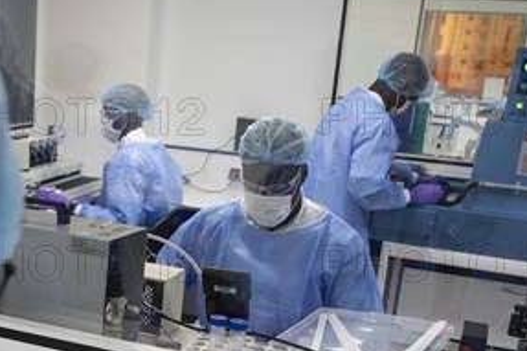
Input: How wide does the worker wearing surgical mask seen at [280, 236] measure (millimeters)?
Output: Roughly 430 millimeters.
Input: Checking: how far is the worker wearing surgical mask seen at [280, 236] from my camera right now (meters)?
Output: About 2.476 meters.
